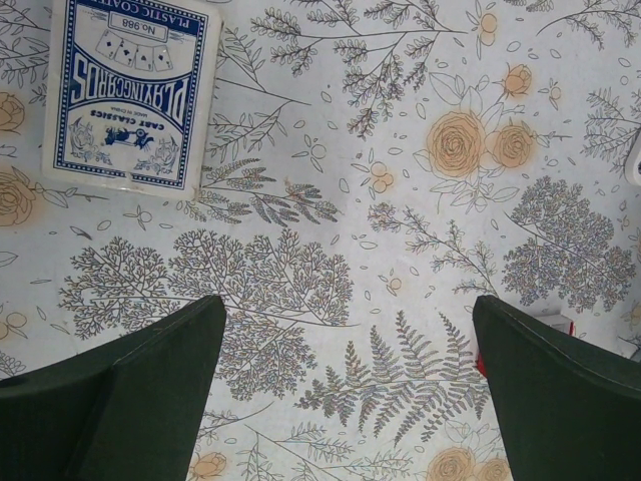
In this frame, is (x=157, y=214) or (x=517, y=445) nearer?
(x=517, y=445)

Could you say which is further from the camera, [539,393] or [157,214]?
[157,214]

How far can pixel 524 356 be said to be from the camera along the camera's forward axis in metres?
0.10

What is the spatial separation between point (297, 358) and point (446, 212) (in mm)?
129

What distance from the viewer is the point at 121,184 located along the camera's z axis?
0.679 feet

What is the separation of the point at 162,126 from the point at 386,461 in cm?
25.7

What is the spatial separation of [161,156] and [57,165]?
43 millimetres

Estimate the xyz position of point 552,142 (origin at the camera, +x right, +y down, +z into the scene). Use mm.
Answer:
(152, -64, 270)

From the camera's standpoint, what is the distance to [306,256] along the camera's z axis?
25.3 centimetres

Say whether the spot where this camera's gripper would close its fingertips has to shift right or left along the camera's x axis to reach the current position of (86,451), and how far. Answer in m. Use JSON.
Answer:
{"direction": "left", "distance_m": 0.050}

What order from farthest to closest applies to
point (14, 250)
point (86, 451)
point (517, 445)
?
point (14, 250) > point (517, 445) > point (86, 451)

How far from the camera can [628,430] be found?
0.06 metres

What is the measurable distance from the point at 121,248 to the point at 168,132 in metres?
0.07

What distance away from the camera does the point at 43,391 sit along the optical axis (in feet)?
0.22

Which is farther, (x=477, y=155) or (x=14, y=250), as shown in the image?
(x=477, y=155)

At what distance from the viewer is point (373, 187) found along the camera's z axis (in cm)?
25.2

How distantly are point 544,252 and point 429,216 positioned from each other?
9.4 centimetres

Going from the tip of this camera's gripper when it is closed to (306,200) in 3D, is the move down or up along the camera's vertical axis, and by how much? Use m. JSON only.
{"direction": "up", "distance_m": 0.043}

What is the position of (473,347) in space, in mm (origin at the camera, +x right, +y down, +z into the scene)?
(107, 75, 292)

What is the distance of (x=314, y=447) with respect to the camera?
283 mm

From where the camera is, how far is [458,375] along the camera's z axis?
0.29m

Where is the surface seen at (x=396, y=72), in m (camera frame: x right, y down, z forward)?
(0.043, -0.094, 0.240)

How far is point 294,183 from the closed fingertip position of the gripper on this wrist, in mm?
110

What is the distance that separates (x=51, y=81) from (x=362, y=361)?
21.9 cm

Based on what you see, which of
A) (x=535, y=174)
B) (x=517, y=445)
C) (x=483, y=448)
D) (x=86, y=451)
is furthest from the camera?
(x=483, y=448)

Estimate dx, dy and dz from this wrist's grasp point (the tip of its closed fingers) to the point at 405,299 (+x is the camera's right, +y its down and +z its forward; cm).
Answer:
(4.4, 1.7, 12.4)

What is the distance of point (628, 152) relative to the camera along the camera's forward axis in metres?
0.28
